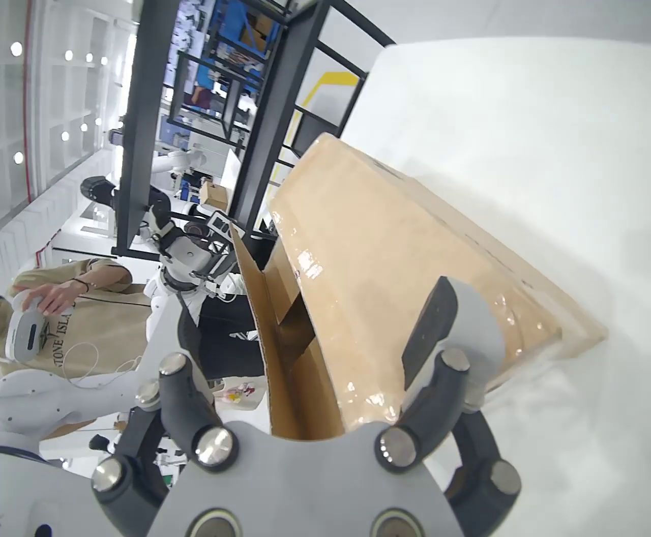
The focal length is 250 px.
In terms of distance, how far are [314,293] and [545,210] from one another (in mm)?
241

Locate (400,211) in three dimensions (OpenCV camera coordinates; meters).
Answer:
(0.067, -0.043, 0.197)

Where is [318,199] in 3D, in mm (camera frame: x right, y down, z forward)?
(1, -75, 279)

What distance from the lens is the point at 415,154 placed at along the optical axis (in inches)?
15.00

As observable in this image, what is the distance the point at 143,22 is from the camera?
45.3 centimetres

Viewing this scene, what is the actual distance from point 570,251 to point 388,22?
1863 millimetres

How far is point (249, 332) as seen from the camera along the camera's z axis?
2.817 ft

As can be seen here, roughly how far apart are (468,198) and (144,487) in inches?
14.14

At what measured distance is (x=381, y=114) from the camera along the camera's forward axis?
1.508ft

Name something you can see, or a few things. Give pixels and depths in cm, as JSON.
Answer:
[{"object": "taped wall", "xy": [366, 285], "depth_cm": 19.7}]

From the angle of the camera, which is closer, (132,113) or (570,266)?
(570,266)

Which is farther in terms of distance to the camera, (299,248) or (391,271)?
(299,248)

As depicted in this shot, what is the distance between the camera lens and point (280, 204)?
1.093 ft

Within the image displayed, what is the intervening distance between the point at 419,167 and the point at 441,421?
15.13 inches

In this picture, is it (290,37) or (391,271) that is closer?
(391,271)

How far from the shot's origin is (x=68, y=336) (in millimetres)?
632

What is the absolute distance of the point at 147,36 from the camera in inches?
18.64

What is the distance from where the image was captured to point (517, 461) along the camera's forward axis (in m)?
0.216
